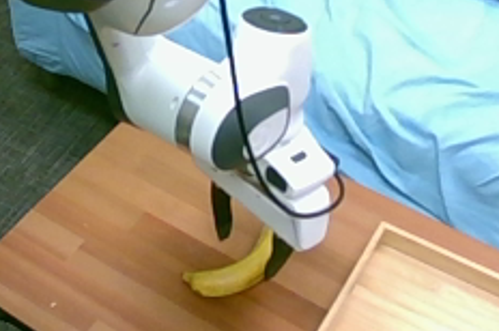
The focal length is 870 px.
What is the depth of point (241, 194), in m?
1.032
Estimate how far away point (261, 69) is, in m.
0.852
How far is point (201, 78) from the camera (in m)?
0.857
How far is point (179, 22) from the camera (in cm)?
66.6
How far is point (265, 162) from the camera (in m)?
0.938
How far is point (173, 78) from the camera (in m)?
0.866
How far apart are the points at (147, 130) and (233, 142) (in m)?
0.106
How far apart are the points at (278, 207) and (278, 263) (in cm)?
10.2
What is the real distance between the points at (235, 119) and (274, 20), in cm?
12.3
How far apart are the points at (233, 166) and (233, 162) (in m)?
0.008
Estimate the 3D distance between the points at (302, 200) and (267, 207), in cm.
6.6
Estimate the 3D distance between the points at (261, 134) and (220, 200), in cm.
25.9
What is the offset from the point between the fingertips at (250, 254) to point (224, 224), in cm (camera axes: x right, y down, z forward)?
-3.3, -3.8, 0.3
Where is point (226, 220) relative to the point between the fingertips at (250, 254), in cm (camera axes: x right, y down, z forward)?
-3.0, -4.4, 0.0
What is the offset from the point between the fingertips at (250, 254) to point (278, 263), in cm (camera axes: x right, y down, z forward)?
2.7, 0.4, -5.5
